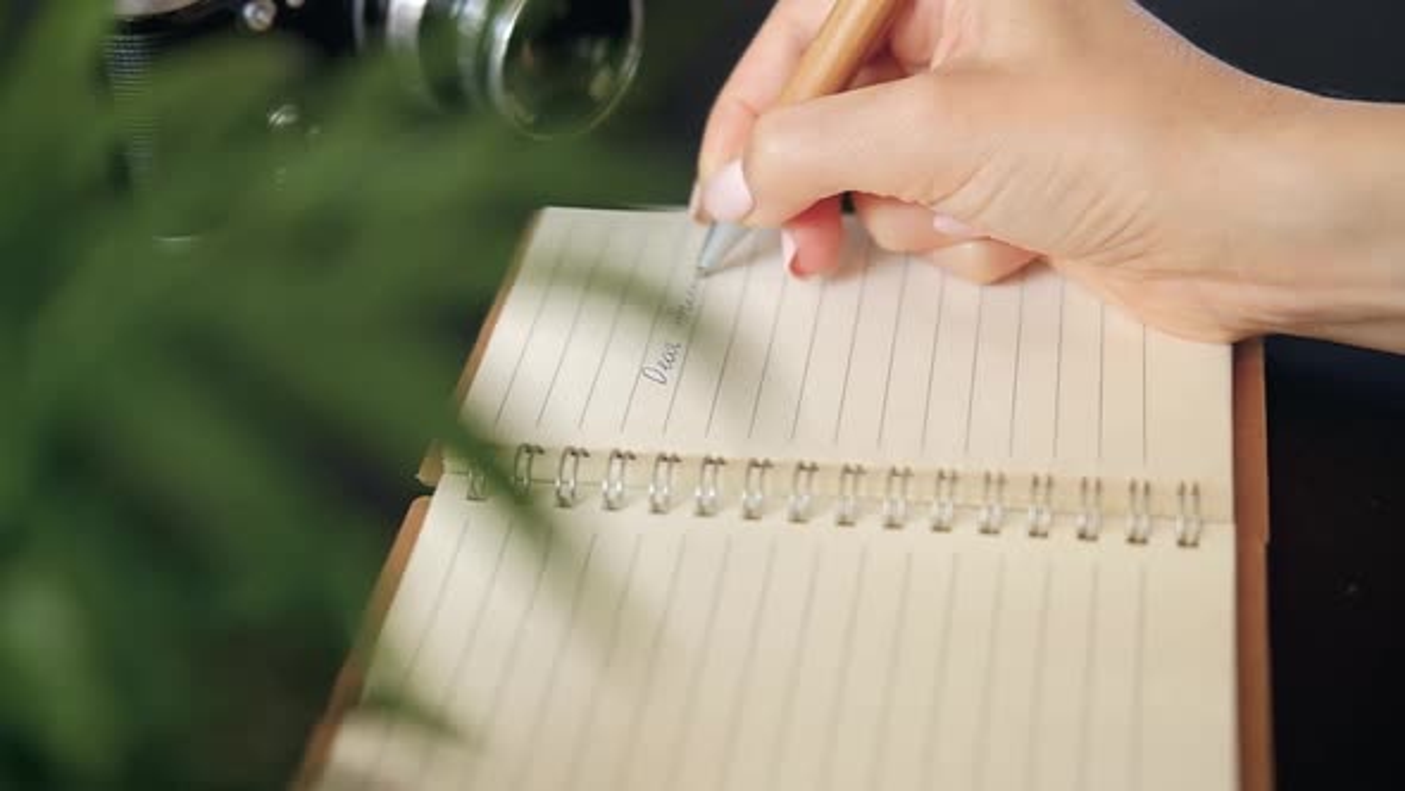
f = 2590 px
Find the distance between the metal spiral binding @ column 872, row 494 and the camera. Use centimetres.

46.1 centimetres

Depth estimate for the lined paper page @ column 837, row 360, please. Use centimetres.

49.1 centimetres

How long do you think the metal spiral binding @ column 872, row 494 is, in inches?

5.2 inches

